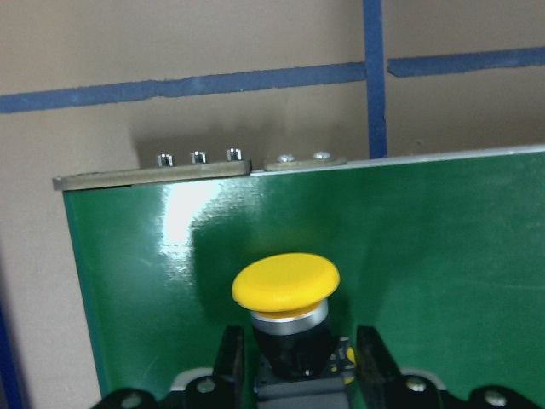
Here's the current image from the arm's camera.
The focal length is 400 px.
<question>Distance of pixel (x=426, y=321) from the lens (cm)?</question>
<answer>17.9 cm</answer>
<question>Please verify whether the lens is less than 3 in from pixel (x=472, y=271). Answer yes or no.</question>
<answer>no</answer>
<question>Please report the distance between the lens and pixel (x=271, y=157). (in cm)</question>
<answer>22.7 cm</answer>
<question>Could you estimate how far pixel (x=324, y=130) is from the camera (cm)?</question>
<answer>22.5 cm</answer>
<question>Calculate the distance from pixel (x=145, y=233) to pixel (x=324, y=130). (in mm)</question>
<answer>114 mm</answer>
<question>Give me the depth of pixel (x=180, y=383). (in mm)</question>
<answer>115 mm</answer>
